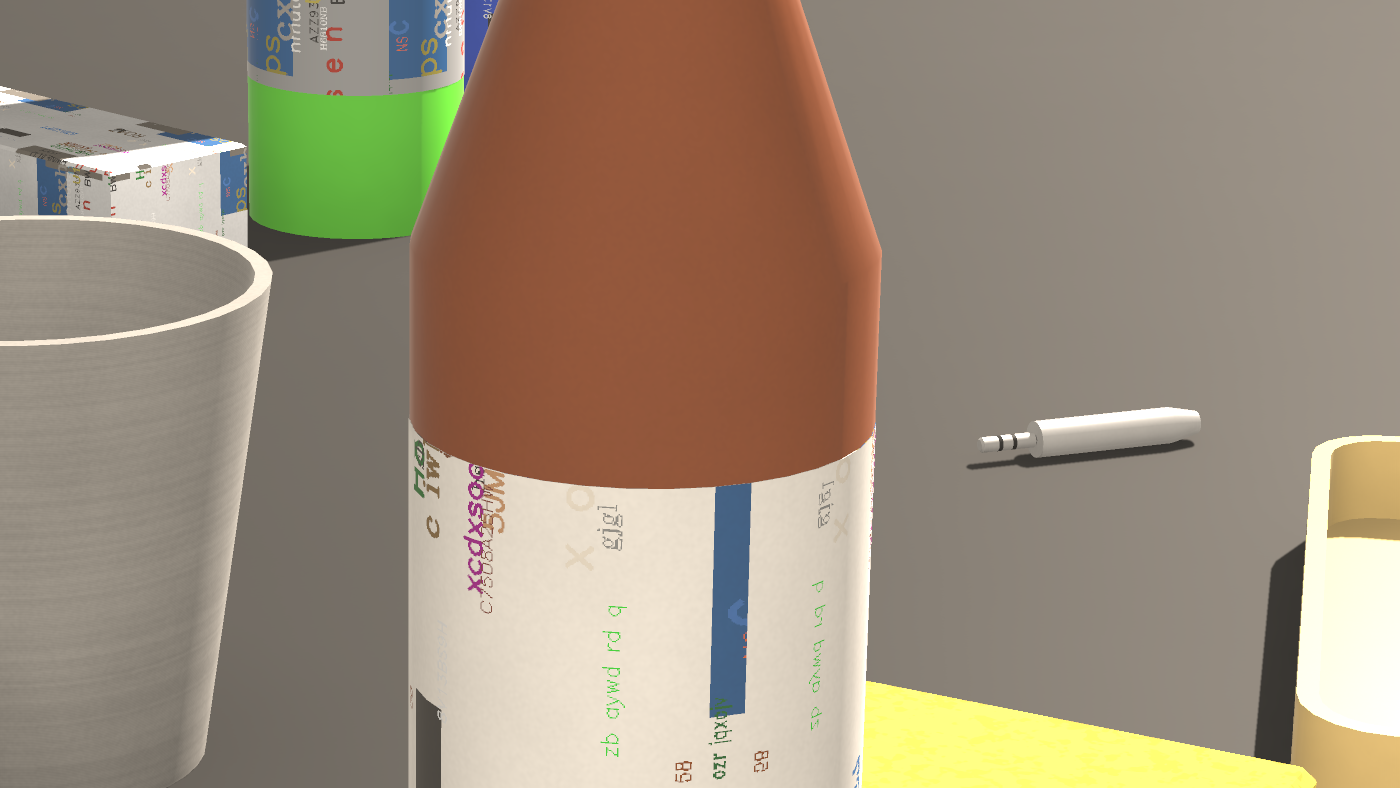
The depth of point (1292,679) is 71 cm.
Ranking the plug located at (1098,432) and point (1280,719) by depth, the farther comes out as the plug located at (1098,432).
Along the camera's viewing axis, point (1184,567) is 77 cm out.
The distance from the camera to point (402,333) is 92 cm.
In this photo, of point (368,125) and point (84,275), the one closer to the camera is point (84,275).
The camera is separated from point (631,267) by 44 cm.
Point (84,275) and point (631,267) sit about 26 cm from each other.
